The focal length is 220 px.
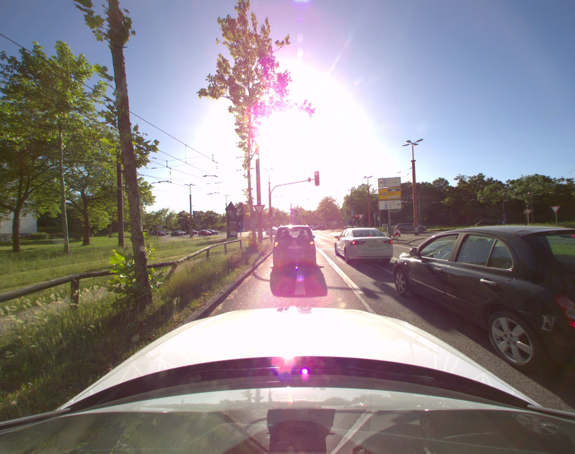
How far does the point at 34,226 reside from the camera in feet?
131

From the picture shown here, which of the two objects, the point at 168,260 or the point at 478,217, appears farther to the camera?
the point at 478,217

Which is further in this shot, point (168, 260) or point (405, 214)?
point (405, 214)

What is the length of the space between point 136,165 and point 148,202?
99.9 ft

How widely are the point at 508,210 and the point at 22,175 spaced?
297ft

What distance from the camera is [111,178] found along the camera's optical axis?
77.4 feet

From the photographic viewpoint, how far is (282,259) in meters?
8.08

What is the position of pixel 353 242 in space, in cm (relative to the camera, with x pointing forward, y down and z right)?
(838, 64, 243)

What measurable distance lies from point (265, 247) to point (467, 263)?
445 inches

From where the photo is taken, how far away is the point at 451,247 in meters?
3.37

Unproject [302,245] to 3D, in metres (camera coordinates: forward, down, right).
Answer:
(8.10, 0.72, 0.40)

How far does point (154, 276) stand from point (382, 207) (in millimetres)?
22019

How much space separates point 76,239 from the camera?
3575 centimetres

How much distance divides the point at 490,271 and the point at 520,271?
301mm

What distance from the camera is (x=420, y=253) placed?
4248mm

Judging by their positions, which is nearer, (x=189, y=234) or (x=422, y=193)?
(x=189, y=234)

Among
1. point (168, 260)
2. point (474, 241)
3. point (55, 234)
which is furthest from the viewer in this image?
point (55, 234)

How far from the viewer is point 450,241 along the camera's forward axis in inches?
139

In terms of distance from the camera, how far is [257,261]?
8.77m

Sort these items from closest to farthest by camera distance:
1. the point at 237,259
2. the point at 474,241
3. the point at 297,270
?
the point at 474,241
the point at 297,270
the point at 237,259

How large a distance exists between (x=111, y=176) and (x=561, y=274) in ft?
104

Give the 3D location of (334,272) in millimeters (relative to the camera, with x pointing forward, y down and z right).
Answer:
(7302, 1556, 1471)

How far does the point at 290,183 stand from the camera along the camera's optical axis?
1775 centimetres
